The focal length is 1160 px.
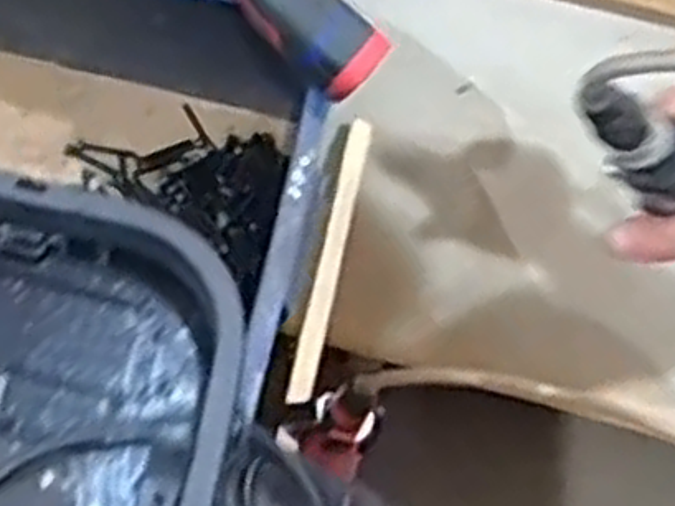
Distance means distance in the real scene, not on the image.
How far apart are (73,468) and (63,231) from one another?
124 mm

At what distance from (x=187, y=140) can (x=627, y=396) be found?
2.281 ft

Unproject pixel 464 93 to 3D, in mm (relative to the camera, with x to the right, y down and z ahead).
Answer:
(105, -133, 973)

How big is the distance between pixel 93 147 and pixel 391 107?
0.256 metres

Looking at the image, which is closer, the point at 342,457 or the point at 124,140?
the point at 342,457

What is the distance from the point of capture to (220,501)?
1.810 ft

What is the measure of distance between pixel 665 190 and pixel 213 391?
231 mm

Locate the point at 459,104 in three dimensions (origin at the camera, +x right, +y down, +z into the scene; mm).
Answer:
(102, -125, 986)

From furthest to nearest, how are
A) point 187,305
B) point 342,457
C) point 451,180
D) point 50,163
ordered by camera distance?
1. point 451,180
2. point 50,163
3. point 342,457
4. point 187,305

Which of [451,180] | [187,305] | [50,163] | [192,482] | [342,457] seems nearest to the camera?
[192,482]

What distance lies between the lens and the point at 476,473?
1.434 metres

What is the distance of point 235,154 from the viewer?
3.119 ft

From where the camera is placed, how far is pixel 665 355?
1.317 m

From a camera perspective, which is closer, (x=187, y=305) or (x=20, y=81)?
(x=187, y=305)

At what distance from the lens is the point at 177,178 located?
3.074 ft

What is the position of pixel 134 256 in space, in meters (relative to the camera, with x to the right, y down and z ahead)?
(-0.105, 0.002, 0.591)

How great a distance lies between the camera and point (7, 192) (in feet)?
1.846

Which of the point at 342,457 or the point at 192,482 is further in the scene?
the point at 342,457

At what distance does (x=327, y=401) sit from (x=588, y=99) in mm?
351

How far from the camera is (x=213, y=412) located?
0.547 m

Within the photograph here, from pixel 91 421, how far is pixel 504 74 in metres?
0.514

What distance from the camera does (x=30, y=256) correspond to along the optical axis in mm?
591

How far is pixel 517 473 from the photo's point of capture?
144.1 centimetres
